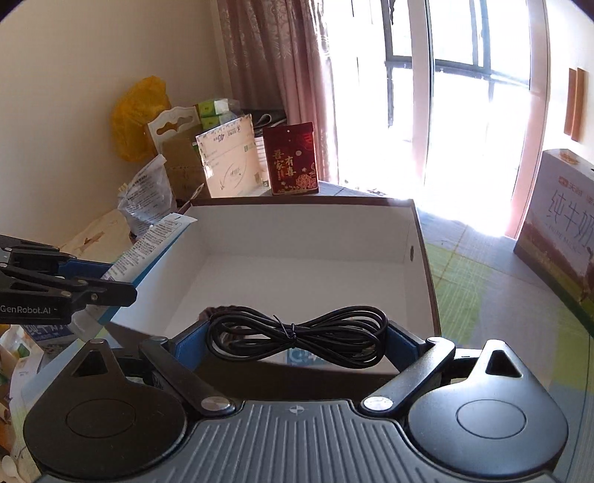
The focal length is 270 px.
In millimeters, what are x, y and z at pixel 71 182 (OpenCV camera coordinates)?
(-1191, -380, 1107)

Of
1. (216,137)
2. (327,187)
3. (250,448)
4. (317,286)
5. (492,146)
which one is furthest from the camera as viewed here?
(492,146)

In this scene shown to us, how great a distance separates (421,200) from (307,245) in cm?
135.5

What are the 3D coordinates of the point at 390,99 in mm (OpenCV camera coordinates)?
(751, -1127, 1692)

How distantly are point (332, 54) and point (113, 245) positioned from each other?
150.6 centimetres

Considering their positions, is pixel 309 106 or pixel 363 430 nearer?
pixel 363 430

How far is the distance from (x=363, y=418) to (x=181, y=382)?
0.047 m

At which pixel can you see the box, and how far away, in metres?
(423, 268), 0.243 metres

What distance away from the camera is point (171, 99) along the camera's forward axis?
139.3cm

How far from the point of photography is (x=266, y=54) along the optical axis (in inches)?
50.94

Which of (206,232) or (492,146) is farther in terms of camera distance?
(492,146)

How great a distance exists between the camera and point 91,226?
1288mm

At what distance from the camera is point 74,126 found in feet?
3.291

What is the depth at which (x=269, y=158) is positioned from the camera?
0.521 m

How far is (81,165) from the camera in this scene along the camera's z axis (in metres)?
1.128

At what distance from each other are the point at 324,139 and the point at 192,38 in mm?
1129

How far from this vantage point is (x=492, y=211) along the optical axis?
1.278 metres

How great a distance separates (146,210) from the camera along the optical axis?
1006mm
